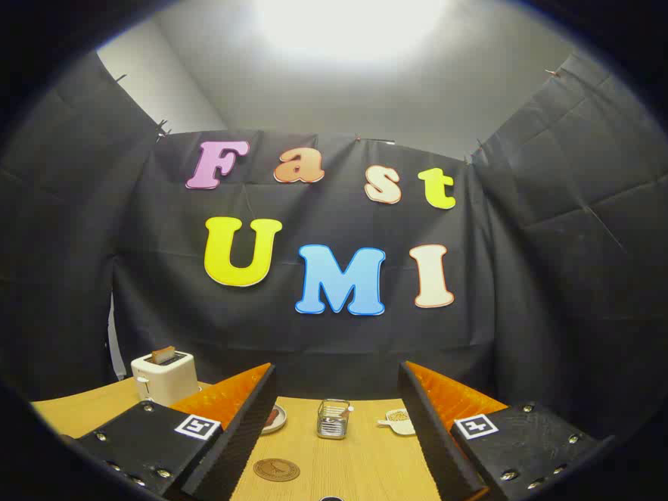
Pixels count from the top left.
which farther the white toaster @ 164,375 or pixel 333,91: Pixel 333,91.
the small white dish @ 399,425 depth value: 0.461 m.
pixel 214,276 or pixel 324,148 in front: Pixel 214,276.
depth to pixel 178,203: 1.010 m.
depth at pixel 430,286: 0.869 m.
